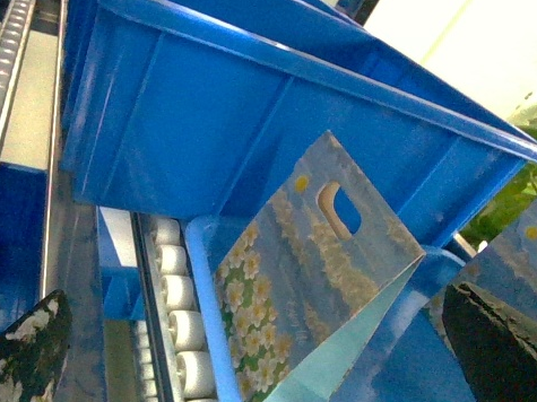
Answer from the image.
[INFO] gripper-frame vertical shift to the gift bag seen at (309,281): down 11.0 centimeters
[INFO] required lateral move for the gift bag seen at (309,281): right
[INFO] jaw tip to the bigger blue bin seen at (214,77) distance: 24.2 centimeters
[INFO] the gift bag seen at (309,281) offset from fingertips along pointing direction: 13.4 centimeters
